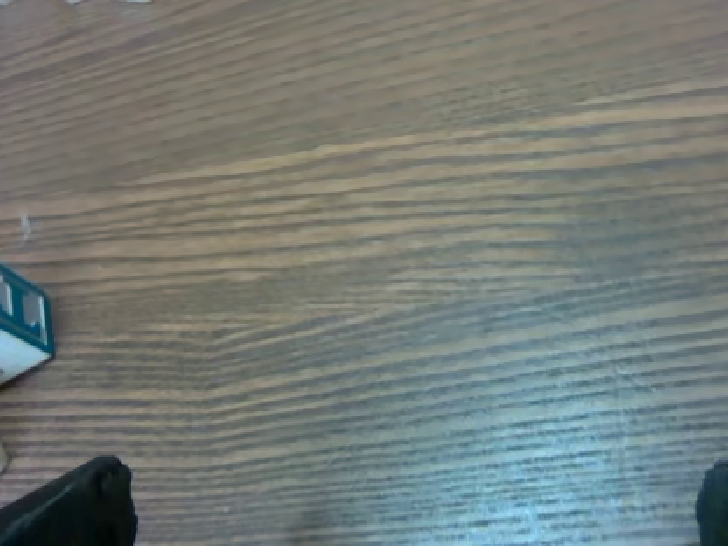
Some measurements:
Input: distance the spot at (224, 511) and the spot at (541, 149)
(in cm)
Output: That's roughly 14.3 centimeters.
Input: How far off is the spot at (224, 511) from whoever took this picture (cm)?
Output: 15.2 centimeters.
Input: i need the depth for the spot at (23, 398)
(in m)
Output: Around 0.194 meters.
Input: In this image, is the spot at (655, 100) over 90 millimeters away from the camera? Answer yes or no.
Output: Yes.
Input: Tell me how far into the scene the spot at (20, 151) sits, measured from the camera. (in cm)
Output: About 27.3 centimeters from the camera.
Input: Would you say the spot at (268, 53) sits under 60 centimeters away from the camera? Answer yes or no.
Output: Yes.
